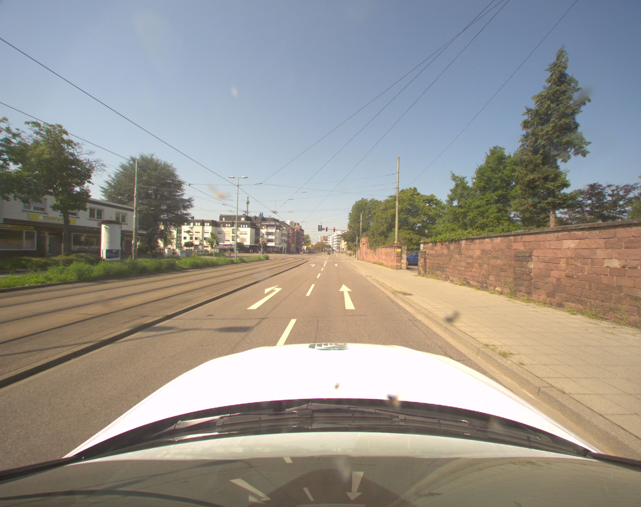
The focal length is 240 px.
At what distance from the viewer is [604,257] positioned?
4826mm

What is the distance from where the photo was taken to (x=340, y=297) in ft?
27.2

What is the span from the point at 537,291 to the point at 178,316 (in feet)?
30.8

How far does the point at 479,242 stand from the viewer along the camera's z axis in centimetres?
894

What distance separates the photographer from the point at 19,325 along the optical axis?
16.2 ft

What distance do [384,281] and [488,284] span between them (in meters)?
4.17

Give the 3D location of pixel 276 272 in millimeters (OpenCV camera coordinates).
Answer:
(-3745, 1509, 18327)

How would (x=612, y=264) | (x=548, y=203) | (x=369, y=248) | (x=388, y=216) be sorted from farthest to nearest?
(x=388, y=216), (x=369, y=248), (x=548, y=203), (x=612, y=264)

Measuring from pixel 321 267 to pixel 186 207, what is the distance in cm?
3706

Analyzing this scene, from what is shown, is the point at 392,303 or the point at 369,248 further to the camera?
the point at 369,248

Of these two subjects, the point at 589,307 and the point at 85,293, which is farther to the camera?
the point at 85,293

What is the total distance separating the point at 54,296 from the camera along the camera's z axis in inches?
303

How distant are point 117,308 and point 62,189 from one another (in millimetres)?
19956

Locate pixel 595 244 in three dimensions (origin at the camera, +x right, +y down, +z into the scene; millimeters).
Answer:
(5609, -155, 4969)

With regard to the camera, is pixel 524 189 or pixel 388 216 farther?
pixel 388 216

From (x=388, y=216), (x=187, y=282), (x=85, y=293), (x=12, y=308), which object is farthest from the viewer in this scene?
(x=388, y=216)

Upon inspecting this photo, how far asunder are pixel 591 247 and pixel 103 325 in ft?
34.0

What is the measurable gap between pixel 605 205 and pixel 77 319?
6177cm

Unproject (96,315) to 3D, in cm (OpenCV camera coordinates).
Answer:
(-555, 151, 582)

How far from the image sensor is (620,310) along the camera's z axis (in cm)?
452

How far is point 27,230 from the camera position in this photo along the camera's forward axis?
77.6 feet

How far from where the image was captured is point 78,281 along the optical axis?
33.4ft

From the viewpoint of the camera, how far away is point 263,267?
22066 mm
